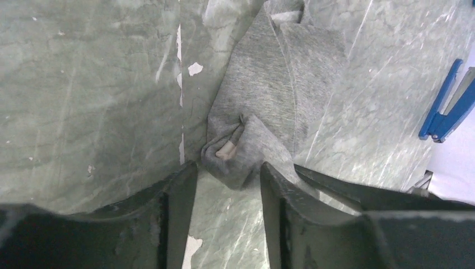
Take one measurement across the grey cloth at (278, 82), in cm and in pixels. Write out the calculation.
Real span ≈ 11.6 cm
Opposite edges: (236, 188), (302, 24)
Span in the image = √((302 - 236)² + (188 - 24)²) = 177 px
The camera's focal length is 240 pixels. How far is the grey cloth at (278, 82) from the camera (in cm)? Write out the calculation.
Depth = focal length × real span / span in the image = 240 × 11.6 / 177 = 15.7 cm
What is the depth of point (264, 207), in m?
0.122
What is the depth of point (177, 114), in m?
0.135
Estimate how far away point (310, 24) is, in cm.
17.2
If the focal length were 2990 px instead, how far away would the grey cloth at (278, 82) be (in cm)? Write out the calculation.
Depth = focal length × real span / span in the image = 2990 × 11.6 / 177 = 196.0 cm
